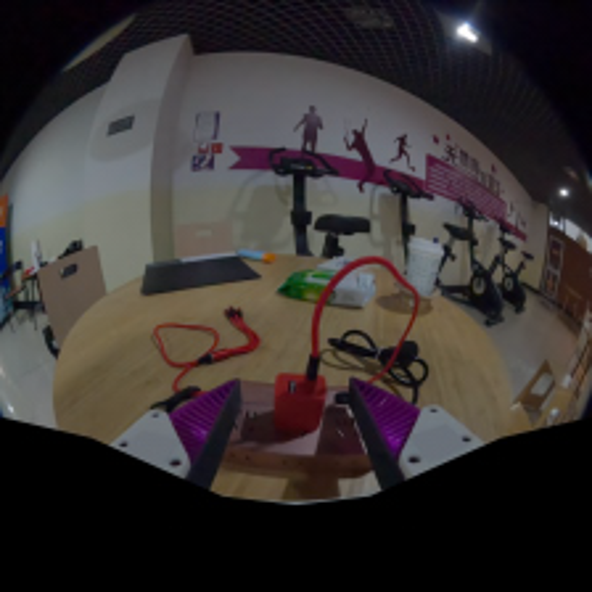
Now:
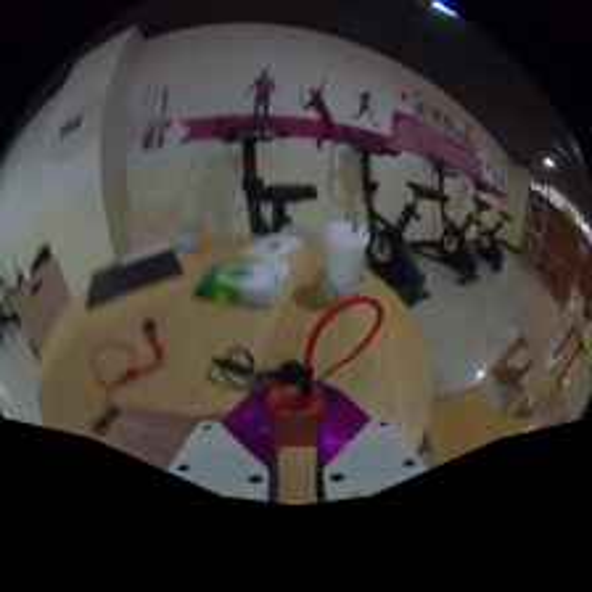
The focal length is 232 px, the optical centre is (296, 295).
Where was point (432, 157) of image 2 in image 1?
[462, 200]
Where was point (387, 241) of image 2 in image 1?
hidden
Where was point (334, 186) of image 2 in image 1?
[373, 228]
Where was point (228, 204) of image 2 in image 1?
[272, 237]
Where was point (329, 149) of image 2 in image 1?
[369, 191]
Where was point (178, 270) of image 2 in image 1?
[250, 273]
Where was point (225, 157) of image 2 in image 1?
[273, 189]
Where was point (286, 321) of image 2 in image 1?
[379, 319]
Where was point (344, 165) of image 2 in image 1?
[383, 207]
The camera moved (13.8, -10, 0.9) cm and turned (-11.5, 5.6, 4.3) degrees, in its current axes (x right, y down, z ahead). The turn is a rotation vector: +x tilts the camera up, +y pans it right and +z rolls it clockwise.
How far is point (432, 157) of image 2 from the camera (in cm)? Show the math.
Same point in image 1: (462, 200)
Lens distortion: too large to triangulate
Depth by eye: about 228.6 cm
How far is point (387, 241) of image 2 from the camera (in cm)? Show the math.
Same point in image 1: hidden, so can't triangulate
Depth by eye: about 183.8 cm
